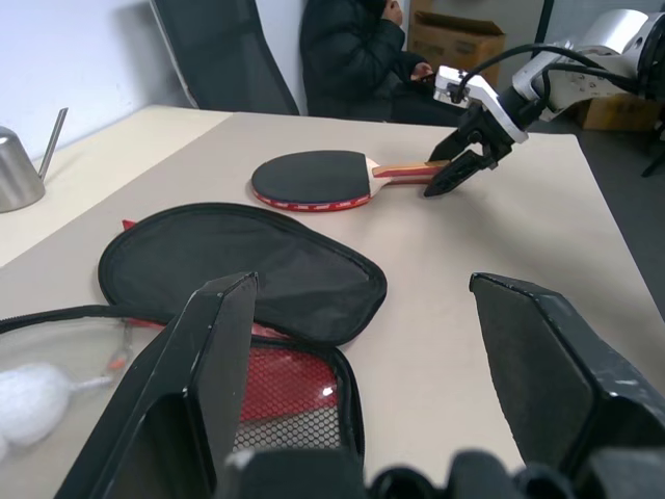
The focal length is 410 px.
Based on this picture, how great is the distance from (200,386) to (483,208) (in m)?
0.47

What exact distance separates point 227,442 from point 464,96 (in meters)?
0.45

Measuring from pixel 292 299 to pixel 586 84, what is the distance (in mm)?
335

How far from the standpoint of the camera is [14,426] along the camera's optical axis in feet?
0.74

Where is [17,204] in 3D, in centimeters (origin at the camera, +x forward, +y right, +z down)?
(51.8, -41.1, -5.8)

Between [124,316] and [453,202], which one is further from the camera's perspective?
[453,202]

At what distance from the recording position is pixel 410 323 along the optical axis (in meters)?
0.33

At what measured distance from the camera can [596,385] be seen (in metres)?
0.06

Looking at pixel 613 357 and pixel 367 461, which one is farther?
pixel 367 461

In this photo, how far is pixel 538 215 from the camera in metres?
0.46

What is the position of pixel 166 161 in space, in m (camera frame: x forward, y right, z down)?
(0.621, -0.257, -0.135)

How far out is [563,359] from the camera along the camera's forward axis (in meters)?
0.07

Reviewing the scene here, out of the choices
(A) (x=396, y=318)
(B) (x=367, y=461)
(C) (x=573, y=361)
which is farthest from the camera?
(A) (x=396, y=318)

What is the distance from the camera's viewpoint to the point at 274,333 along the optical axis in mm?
300

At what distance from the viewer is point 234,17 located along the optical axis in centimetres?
95.3

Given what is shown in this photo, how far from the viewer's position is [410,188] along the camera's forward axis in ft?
1.72

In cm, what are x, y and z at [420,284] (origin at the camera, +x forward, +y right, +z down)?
(37.5, 7.8, 3.2)

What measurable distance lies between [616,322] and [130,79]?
0.90 metres

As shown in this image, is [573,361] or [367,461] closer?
[573,361]

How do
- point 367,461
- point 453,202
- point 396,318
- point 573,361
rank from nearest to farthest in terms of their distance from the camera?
point 573,361, point 367,461, point 396,318, point 453,202

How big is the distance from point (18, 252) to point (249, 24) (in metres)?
0.82

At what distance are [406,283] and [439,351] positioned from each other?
0.08 m

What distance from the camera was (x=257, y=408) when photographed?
0.25 metres
